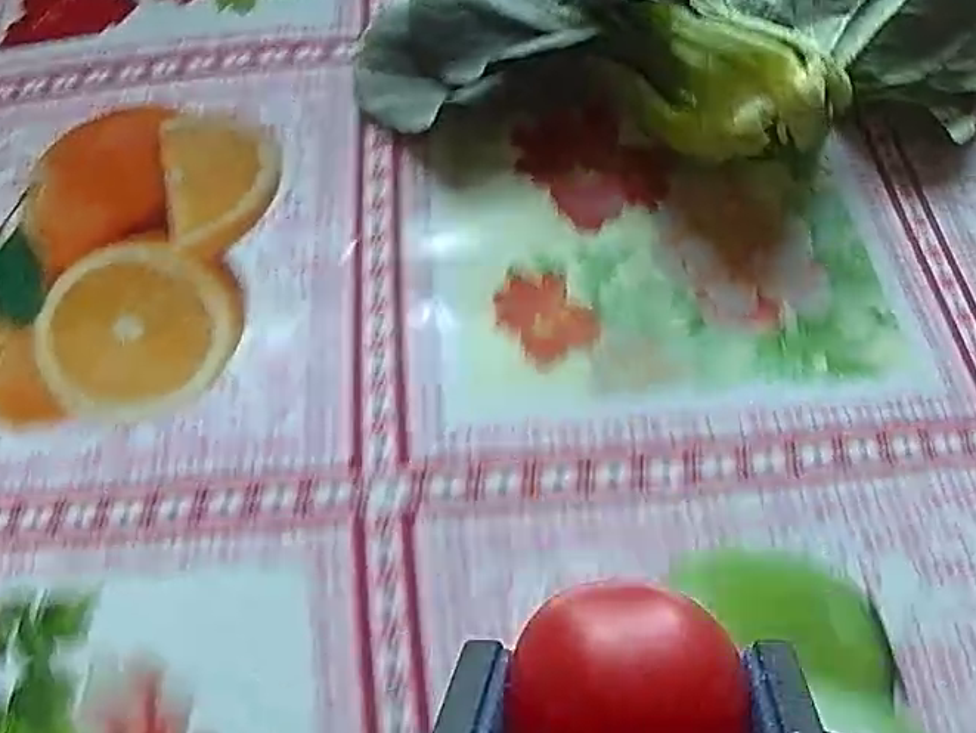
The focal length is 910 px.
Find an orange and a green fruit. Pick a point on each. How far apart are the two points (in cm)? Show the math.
Orange: at (139, 325), depth ≈ 16.2 cm
Green fruit: at (762, 593), depth ≈ 15.0 cm
Gap across the image ≈ 12.9 cm
Depth gap = 16.2 - 15.0 = 1.2 cm
Total distance = √(gap across the image² + depth gap²) = √(12.9² + 1.2²) = 13.0 cm
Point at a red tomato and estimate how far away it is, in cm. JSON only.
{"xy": [623, 686], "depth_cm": 10.4}
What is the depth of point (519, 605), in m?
0.143
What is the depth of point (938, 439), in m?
0.172
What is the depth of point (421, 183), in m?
0.190
